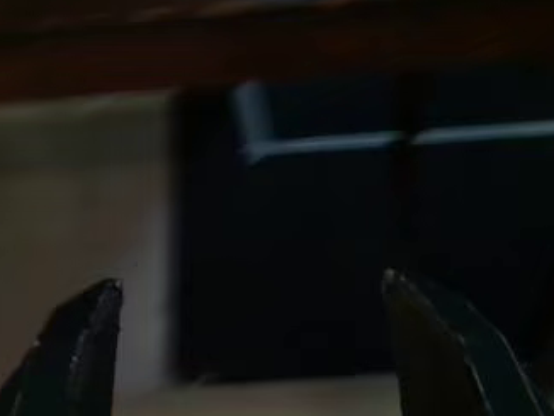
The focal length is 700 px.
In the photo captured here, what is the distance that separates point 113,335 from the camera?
0.326ft

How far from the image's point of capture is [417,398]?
0.320 ft

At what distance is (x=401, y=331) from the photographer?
0.107 metres

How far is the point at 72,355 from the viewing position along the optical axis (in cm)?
8.3

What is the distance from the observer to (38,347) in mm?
85

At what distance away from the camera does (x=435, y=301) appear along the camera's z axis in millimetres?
100

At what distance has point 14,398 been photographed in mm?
77
